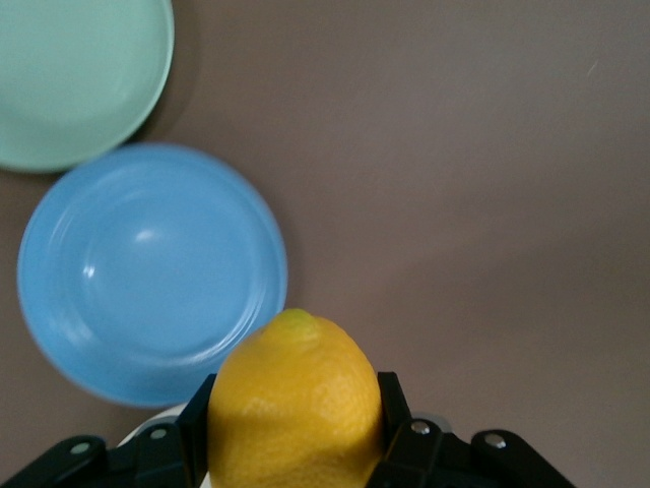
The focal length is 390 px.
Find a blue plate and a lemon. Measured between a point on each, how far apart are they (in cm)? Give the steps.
Blue plate: pixel (152, 259), depth ≈ 30.7 cm
Lemon: pixel (295, 412), depth ≈ 11.1 cm
Gap in the image plane ≈ 13.3 cm
Depth gap = 30.7 − 11.1 = 19.6 cm
Total distance = √(gap in the image plane² + depth gap²) = √(13.3² + 19.6²) = 23.7 cm
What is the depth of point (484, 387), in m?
0.344
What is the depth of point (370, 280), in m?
0.331
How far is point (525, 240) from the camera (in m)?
0.336
